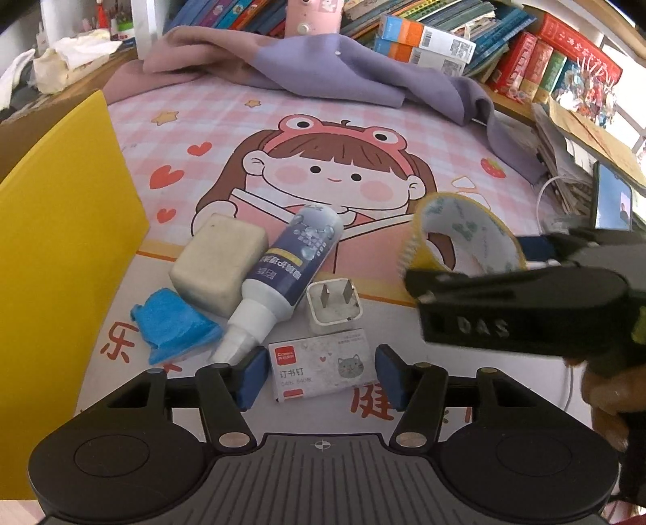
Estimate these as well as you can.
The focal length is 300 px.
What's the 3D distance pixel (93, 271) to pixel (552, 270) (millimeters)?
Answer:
236 mm.
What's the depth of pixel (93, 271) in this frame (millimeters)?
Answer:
141 mm.
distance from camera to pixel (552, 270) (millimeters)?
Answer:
99 mm.
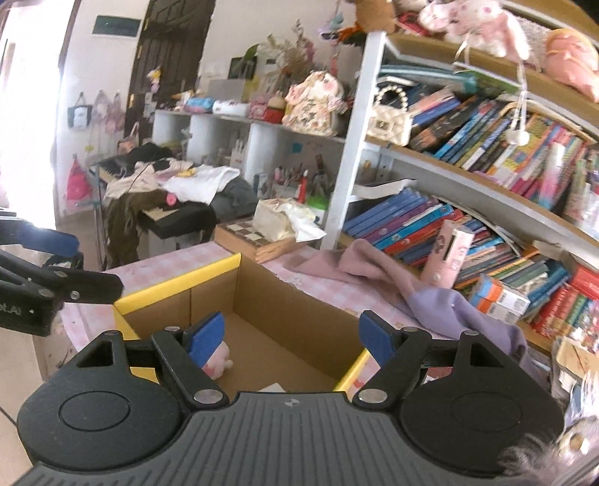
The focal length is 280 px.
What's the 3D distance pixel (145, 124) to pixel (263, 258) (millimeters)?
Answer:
1894 mm.
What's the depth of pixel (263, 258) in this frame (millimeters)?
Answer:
633 mm.
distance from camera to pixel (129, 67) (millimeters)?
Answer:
1805 mm.
